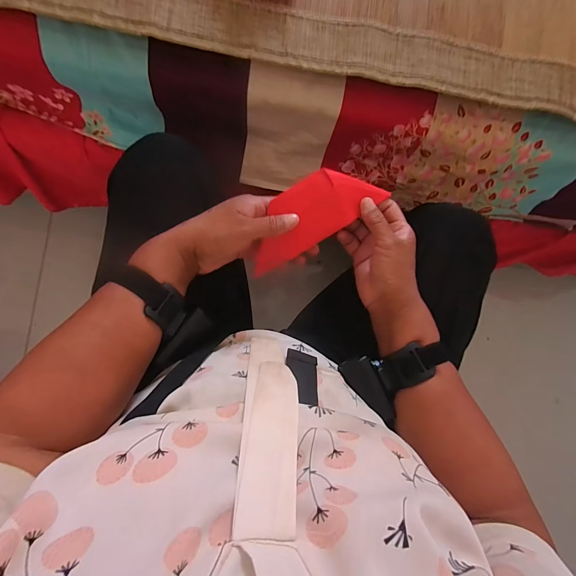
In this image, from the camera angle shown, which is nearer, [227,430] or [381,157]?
[227,430]

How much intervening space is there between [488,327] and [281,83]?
103.8 centimetres

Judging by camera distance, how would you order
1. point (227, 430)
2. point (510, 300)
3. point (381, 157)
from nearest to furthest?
point (227, 430) < point (381, 157) < point (510, 300)

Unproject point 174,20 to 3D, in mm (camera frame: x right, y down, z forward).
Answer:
(-117, -278, 330)

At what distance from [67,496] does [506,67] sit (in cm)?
54.5

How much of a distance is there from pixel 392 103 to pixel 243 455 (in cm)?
39.4

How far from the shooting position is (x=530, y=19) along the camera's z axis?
37.3 cm

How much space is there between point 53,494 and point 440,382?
0.304m

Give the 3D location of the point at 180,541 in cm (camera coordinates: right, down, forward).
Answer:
(-5.1, 12.0, 15.1)

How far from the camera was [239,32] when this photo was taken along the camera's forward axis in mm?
340

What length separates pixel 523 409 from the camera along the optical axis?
1.005m

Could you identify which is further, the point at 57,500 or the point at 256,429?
the point at 256,429

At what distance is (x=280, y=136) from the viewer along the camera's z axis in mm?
435

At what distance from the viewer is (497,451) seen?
0.931 ft

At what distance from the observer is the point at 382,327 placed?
0.336m

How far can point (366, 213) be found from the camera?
1.155ft

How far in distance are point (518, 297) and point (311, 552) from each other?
3.604 feet

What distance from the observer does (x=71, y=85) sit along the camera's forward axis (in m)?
0.381

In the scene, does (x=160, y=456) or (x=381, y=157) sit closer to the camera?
(x=160, y=456)

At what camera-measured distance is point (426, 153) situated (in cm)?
41.9

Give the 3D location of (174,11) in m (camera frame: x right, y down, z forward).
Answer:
(-0.118, -0.287, 0.331)

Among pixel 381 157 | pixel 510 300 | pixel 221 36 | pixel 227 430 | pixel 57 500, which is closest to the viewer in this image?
pixel 57 500

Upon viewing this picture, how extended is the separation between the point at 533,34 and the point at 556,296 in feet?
2.647
